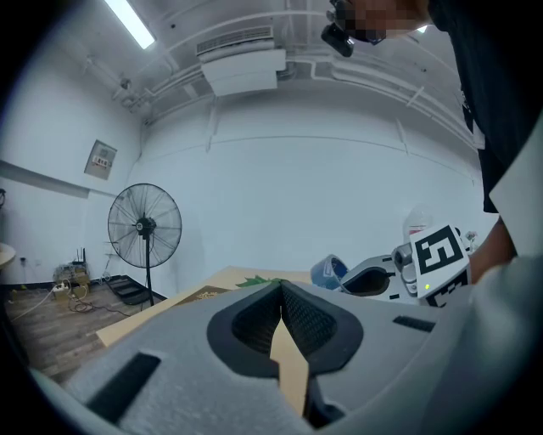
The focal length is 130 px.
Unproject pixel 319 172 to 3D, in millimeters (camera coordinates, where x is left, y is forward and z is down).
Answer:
(-447, 1201, -443)

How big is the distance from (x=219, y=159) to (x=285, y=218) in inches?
40.03

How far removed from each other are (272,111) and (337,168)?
3.557ft

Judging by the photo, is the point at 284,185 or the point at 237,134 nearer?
the point at 284,185

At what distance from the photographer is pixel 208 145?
1.38 m

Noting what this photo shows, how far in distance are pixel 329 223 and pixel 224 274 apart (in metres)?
0.99

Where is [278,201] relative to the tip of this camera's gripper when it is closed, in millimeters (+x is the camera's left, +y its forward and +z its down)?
(-33, 1098, -201)

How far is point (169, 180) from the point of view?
1.39 m

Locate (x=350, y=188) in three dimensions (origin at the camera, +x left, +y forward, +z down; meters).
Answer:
(-0.760, 1.152, -0.290)

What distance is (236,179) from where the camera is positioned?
1.28m

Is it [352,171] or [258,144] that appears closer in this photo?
[352,171]

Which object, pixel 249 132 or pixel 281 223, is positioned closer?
pixel 281 223

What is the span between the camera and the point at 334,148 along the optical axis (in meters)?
1.22

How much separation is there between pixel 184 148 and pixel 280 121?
132.8 centimetres

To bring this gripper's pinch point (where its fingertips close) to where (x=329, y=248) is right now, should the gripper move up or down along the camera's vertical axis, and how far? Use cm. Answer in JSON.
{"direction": "down", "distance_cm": 23.4}

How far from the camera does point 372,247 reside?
1.06 meters

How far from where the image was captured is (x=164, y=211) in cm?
99.0

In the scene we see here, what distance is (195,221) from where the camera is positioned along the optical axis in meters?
1.28

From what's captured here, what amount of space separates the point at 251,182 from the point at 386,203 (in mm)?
1434

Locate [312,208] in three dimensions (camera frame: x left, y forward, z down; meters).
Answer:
(-0.357, 1.169, -0.082)

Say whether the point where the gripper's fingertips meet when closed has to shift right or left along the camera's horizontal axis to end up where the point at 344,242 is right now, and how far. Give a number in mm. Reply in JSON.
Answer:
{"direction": "right", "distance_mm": 642}

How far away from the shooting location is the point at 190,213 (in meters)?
1.30

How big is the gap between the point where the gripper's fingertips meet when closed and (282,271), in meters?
1.06

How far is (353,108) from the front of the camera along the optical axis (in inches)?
49.75

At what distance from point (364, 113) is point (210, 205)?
2.29 metres
